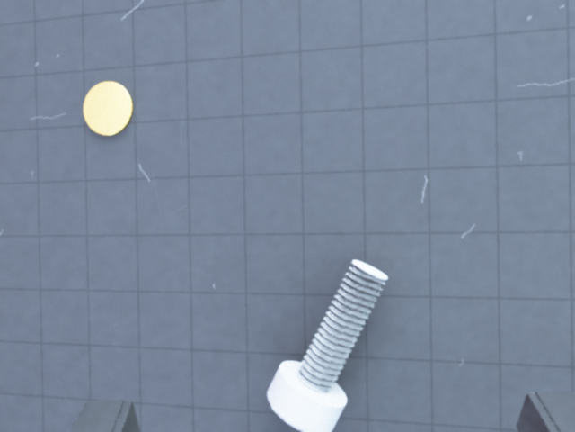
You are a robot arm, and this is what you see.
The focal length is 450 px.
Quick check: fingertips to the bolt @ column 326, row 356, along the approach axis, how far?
5.2 centimetres
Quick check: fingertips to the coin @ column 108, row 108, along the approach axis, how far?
13.8 centimetres
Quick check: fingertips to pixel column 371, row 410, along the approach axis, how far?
5.4 centimetres
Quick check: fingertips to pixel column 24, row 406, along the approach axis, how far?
8.1 centimetres
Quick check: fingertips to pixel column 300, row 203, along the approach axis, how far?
10.1 centimetres
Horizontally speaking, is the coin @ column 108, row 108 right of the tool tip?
no
